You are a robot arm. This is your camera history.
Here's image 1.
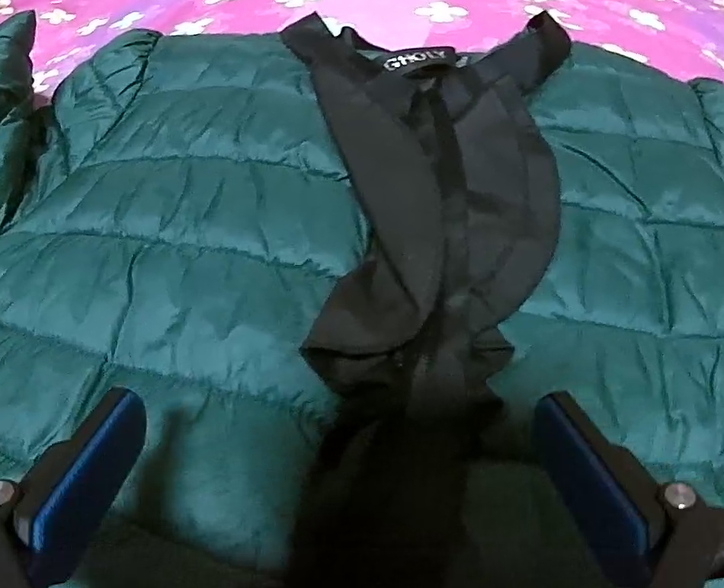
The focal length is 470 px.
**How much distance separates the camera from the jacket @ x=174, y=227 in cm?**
17 centimeters

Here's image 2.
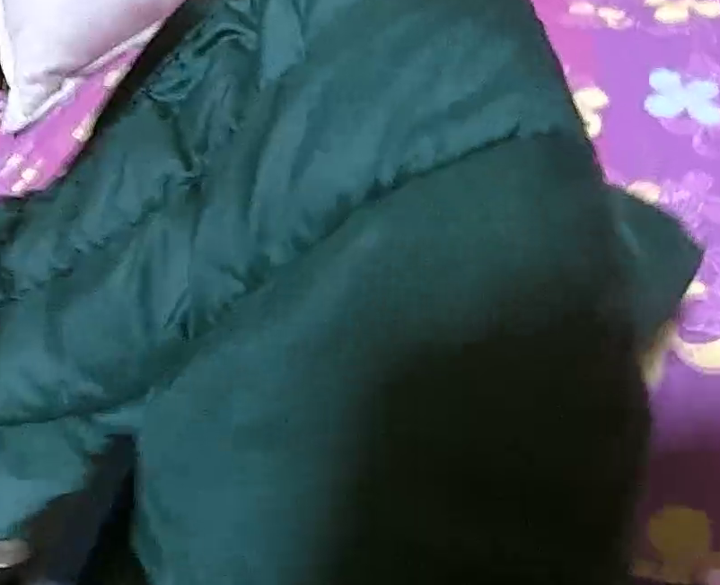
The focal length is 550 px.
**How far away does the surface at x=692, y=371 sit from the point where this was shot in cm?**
13 centimeters

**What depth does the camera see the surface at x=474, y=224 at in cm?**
8 centimeters

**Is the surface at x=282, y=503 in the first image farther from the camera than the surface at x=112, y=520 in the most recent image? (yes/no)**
yes

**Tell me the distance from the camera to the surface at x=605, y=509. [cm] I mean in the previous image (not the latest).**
7 centimeters

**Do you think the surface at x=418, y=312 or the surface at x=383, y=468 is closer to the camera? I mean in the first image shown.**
the surface at x=383, y=468

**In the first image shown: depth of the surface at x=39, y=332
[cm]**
14 centimeters

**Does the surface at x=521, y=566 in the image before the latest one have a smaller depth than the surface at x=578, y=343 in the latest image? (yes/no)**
no

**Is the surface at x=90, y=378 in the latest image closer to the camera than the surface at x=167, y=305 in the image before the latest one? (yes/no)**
yes

